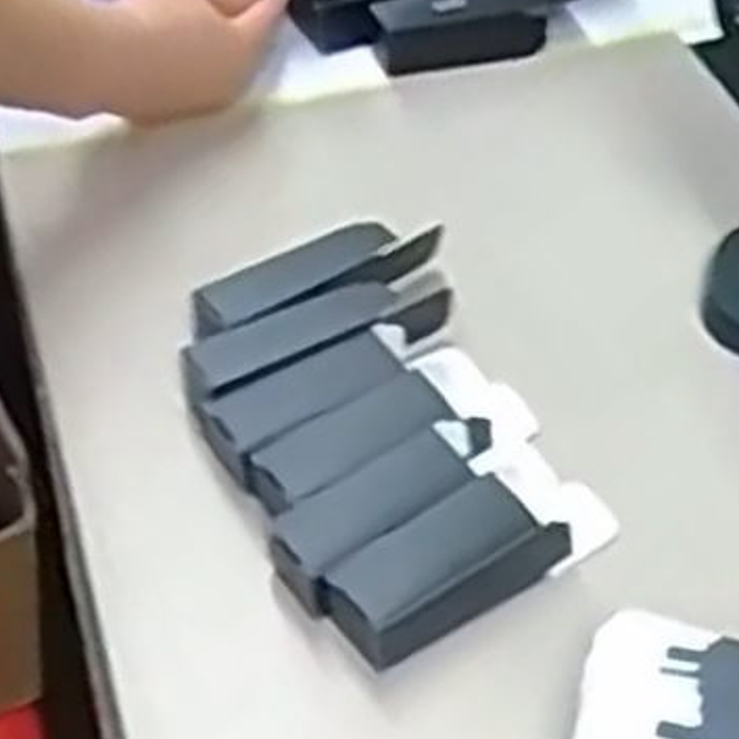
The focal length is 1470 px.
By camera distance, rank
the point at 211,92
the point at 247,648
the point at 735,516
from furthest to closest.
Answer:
the point at 211,92 > the point at 735,516 > the point at 247,648

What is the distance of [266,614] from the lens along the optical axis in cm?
52.9

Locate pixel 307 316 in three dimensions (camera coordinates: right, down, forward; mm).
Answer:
(-25, -21, 603)

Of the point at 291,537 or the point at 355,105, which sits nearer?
the point at 291,537

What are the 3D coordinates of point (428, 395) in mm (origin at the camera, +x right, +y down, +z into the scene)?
(23, 10, 569)

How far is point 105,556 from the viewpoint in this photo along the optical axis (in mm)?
547

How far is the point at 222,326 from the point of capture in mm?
598

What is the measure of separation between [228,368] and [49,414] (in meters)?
0.077

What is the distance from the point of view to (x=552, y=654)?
50.4cm

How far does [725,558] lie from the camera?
54.8 centimetres

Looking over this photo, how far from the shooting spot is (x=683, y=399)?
620 mm

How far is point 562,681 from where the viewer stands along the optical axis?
19.43 inches

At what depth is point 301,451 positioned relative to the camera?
554mm

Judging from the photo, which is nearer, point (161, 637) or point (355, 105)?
point (161, 637)

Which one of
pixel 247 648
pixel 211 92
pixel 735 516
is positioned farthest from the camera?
pixel 211 92

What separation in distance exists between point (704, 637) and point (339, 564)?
130 millimetres

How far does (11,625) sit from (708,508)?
0.370 metres

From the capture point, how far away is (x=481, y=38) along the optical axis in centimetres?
77.5

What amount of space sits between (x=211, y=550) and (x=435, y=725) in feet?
0.357

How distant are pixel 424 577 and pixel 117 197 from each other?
0.926 feet

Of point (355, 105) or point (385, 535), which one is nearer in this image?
point (385, 535)

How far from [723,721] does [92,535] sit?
0.240 meters

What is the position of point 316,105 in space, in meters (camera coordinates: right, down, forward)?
(-0.026, -0.133, 0.755)
